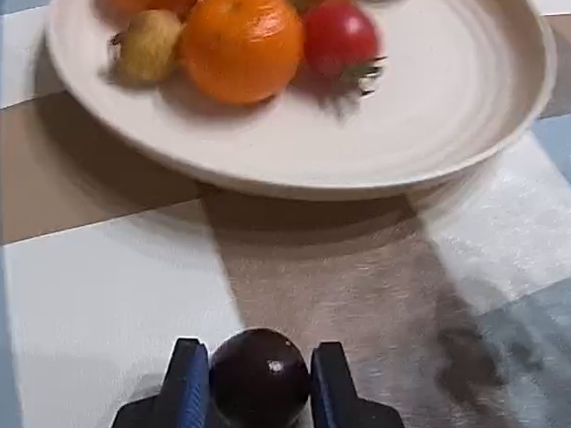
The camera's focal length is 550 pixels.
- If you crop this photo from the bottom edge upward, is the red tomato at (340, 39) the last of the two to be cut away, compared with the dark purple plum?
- Yes.
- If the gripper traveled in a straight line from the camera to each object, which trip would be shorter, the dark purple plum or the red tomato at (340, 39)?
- The dark purple plum.
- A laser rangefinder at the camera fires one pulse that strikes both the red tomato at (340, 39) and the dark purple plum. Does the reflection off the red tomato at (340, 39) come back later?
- Yes.
